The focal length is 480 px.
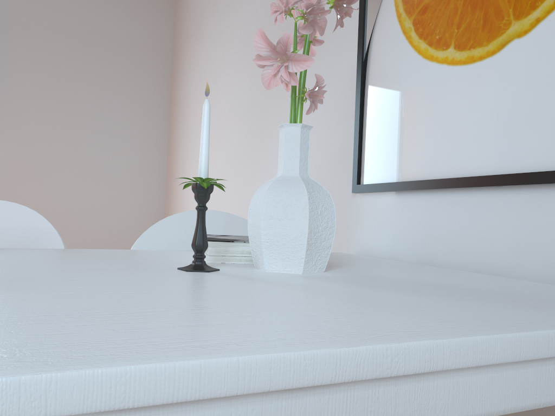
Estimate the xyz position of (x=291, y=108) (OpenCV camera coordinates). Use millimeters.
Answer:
(46, -156, 791)

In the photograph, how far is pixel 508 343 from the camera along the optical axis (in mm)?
389

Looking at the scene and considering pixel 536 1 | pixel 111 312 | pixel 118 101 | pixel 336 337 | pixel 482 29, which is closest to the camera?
pixel 336 337

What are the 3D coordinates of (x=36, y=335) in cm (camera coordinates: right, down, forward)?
(-15, 9, 32)

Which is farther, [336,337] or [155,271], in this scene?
[155,271]

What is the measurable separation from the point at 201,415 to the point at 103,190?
3.08m

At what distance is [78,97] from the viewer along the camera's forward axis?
10.3 feet

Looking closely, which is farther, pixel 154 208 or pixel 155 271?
pixel 154 208

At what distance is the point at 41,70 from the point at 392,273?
2.91 metres

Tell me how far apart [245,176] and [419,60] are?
1.06 metres

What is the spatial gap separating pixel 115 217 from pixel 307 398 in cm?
307

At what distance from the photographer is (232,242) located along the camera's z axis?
2.85 feet

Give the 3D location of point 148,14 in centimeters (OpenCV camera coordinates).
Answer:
(-79, -130, 332)

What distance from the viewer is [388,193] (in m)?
1.18

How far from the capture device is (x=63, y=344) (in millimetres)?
302

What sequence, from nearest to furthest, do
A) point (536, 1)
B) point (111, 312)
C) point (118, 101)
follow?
1. point (111, 312)
2. point (536, 1)
3. point (118, 101)

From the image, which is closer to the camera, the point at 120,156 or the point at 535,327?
the point at 535,327

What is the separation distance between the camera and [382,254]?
1.19 m

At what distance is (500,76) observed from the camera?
0.89m

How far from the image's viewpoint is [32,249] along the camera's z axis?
96 centimetres

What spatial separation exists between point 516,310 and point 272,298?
0.85 ft

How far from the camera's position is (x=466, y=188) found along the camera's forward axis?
37.5 inches

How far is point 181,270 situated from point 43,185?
265 centimetres
